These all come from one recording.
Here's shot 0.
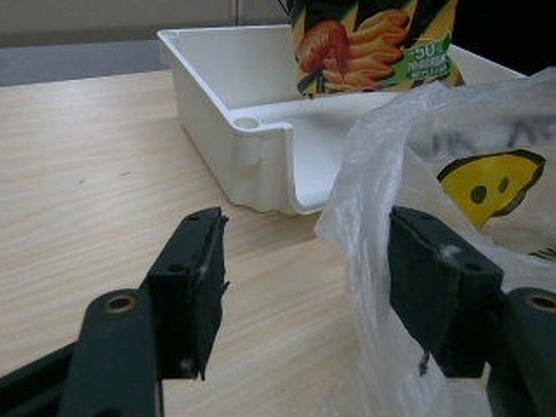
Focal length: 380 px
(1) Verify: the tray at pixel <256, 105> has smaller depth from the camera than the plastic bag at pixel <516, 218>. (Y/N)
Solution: N.
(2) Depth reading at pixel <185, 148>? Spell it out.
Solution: Thirty-four centimetres.
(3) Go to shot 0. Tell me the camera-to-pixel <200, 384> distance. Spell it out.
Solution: Nineteen centimetres.
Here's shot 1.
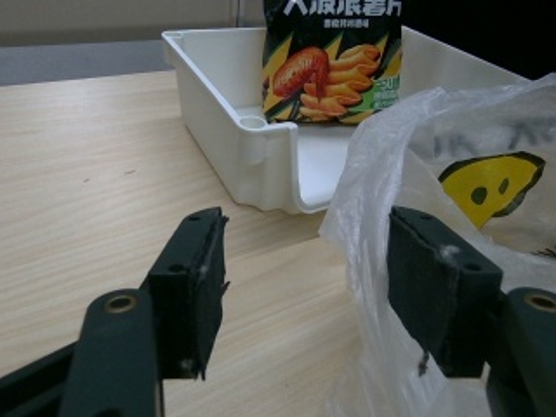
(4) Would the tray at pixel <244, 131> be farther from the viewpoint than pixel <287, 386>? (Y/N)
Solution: Y.
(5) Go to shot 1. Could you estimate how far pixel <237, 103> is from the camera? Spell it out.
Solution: Forty-one centimetres.
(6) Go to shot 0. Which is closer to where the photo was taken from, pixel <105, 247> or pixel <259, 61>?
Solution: Pixel <105, 247>.
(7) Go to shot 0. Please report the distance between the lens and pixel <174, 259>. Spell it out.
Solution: Eight centimetres.
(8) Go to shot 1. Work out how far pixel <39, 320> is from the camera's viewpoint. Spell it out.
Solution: Twenty centimetres.
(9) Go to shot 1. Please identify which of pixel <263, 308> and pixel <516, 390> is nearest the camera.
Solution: Pixel <516, 390>.
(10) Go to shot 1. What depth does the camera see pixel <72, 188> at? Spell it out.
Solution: Twenty-nine centimetres.
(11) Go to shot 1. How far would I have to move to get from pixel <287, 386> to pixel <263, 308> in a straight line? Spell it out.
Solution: Five centimetres.
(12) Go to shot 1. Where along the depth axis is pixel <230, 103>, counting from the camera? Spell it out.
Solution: Forty centimetres.
